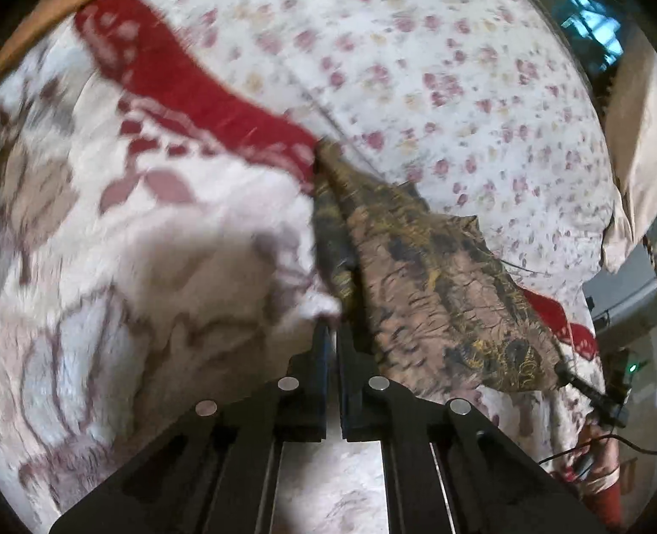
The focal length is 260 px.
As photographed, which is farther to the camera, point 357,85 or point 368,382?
point 357,85

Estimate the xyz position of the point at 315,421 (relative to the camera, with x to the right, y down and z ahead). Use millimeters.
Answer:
(-4, 44, 65)

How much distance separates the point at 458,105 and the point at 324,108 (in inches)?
8.11

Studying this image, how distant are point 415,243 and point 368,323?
0.085 metres

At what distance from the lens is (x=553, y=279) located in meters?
0.537

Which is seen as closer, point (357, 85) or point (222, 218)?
point (222, 218)

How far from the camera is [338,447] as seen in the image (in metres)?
0.108

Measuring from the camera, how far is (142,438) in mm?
66

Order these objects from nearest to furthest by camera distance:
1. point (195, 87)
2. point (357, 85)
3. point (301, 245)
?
1. point (301, 245)
2. point (195, 87)
3. point (357, 85)

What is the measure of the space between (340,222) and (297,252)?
38 mm

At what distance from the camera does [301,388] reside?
0.251ft

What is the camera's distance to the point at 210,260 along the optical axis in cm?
12.7

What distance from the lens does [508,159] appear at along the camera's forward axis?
1.196 ft

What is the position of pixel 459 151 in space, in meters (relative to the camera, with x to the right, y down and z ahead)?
(0.199, -0.177, 0.338)

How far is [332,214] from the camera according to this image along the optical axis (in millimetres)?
188

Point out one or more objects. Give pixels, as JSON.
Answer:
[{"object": "beige pillow", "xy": [640, 132]}]

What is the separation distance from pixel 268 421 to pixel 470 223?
434 millimetres

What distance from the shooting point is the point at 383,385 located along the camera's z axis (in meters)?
0.075
